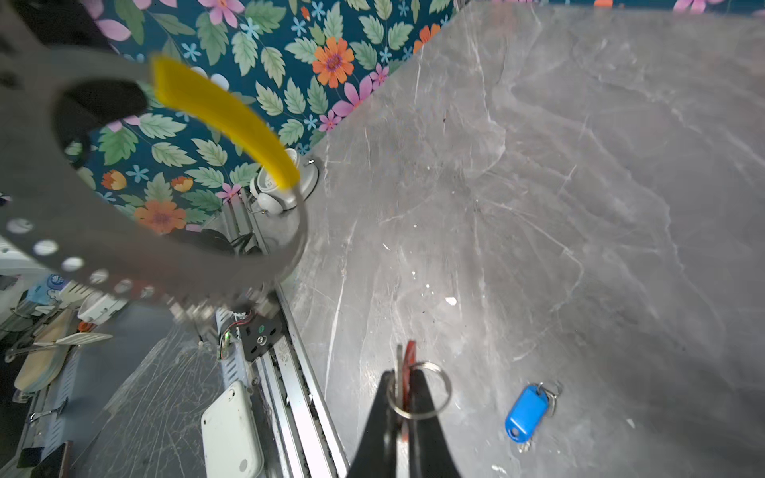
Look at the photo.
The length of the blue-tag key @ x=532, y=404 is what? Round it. 5 centimetres
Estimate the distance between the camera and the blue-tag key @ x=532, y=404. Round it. 24 centimetres
